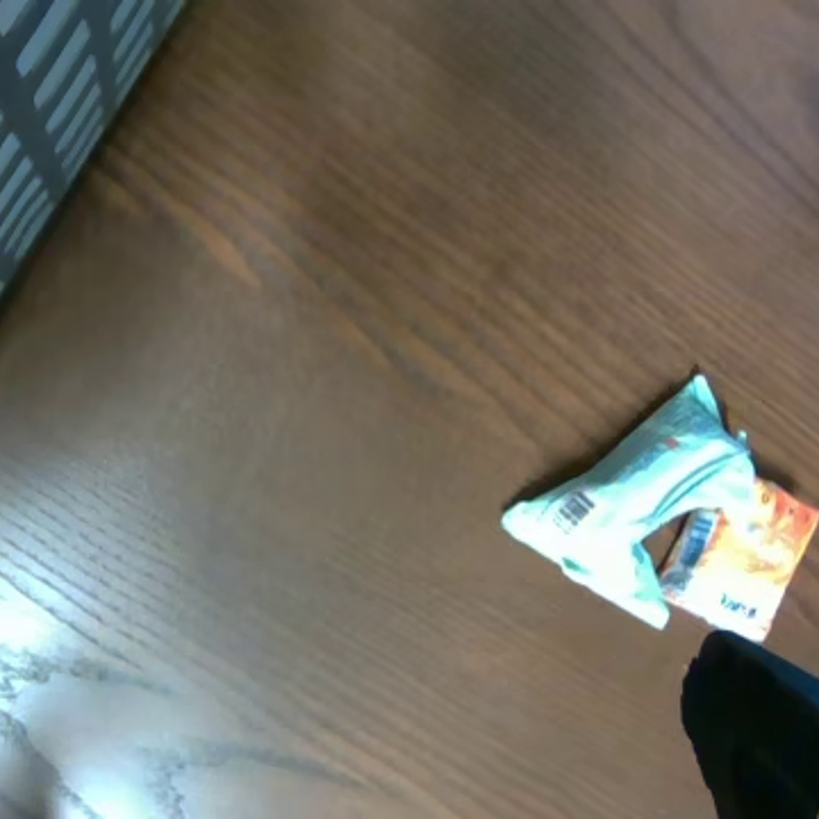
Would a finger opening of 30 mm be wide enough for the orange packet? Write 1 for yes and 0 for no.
0

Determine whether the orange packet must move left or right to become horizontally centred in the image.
Left

